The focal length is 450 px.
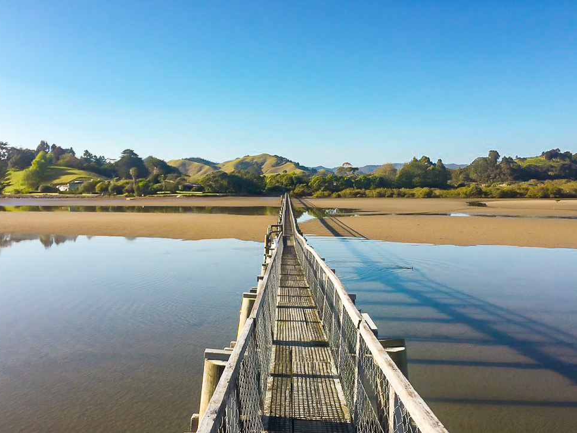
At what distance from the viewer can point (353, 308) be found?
4208mm

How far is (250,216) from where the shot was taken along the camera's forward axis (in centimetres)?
3588

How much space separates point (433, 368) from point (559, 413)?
1740mm

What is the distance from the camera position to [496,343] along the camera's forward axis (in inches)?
313

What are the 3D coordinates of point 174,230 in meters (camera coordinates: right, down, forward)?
(-6.60, 0.82, 25.78)

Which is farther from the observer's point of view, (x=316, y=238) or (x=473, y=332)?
(x=316, y=238)

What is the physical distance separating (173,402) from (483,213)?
36402 mm

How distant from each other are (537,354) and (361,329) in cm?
537

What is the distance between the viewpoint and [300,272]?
11.2 m

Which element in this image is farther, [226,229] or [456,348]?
[226,229]

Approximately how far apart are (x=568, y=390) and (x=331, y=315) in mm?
3416

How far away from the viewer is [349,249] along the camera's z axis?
18974mm

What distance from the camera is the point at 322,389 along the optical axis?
4549mm

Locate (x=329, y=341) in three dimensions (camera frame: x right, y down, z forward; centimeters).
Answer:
(55, 166, 594)

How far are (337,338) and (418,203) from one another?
2059 inches

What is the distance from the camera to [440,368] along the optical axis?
6.93 m

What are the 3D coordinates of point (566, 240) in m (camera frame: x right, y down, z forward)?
(13.18, 1.12, 21.26)

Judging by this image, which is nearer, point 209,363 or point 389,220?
point 209,363

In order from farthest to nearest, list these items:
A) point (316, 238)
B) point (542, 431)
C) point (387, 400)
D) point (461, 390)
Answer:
point (316, 238) > point (461, 390) > point (542, 431) > point (387, 400)

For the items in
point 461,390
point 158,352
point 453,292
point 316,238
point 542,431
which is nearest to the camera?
point 542,431

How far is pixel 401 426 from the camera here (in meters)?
2.61

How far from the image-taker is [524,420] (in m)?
5.47

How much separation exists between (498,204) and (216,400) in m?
55.8
